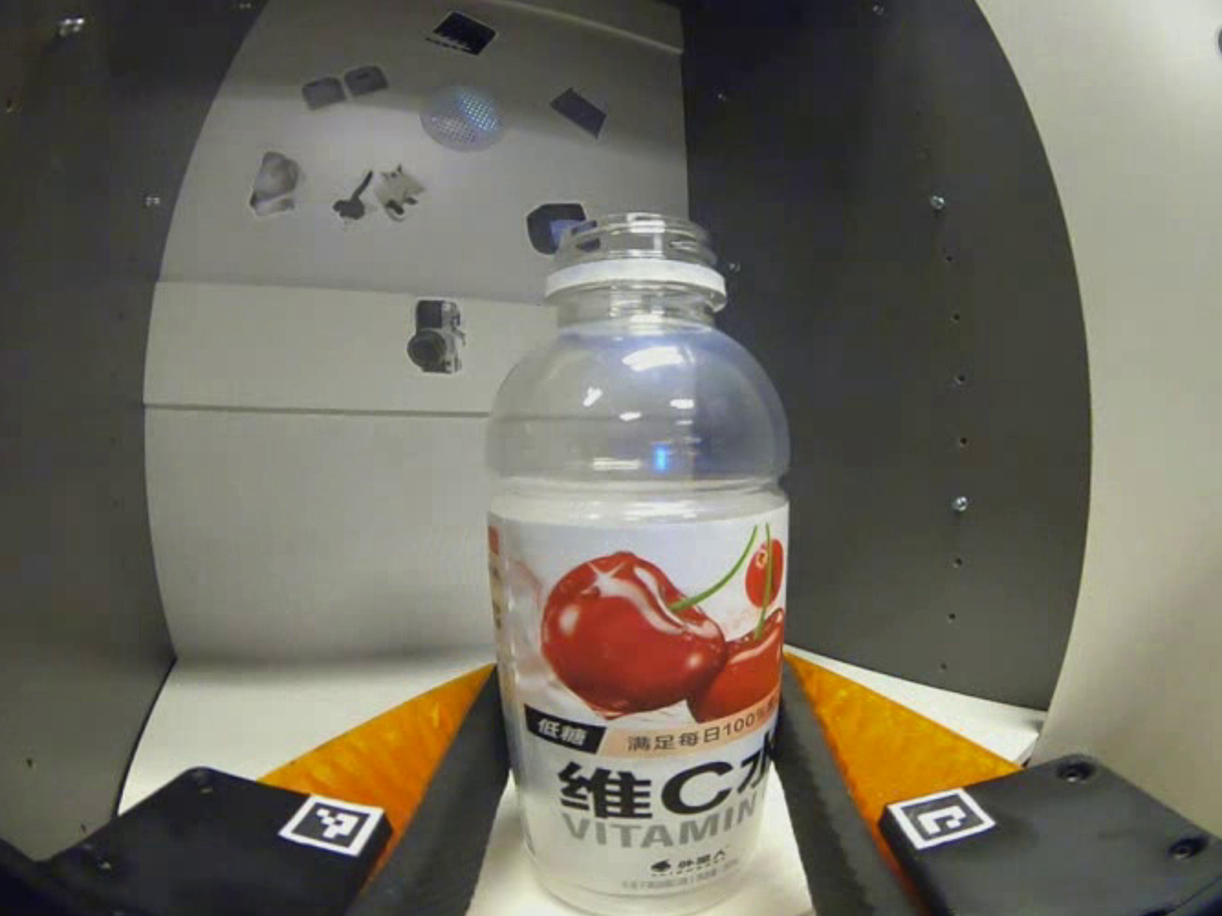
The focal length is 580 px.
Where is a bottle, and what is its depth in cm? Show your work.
Location: (642, 446)
Endpoints: (491, 567), (785, 567)
Size in the image = 785 − 491 = 294 px
True size ≈ 5.6 cm
Distance = focal length × true size ÷ size in the image = 580 × 5.6 ÷ 294 = 11.0 cm
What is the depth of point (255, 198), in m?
0.280
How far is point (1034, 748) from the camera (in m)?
0.159
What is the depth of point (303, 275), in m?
0.294
